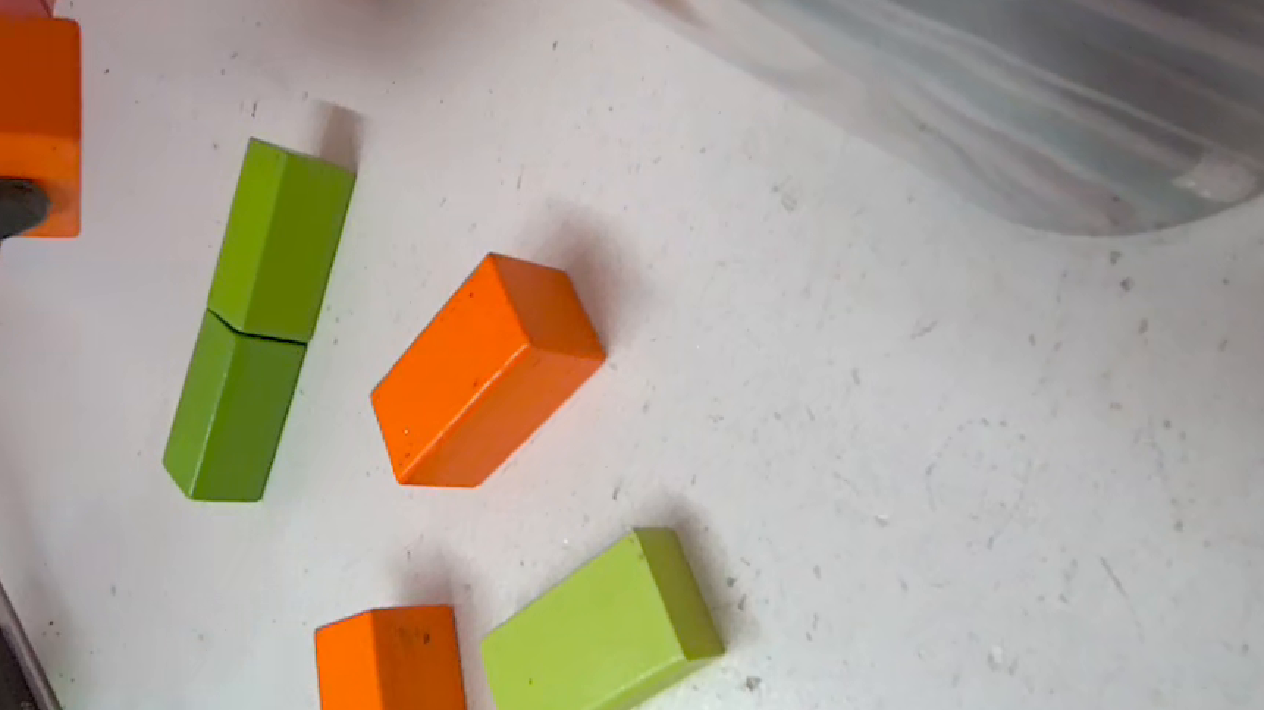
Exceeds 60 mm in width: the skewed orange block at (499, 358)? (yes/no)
no

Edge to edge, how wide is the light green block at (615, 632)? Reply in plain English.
Probably around 31 mm.

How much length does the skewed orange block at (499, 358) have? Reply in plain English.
Approximately 67 mm.

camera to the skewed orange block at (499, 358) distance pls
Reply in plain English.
245 mm, roughly.

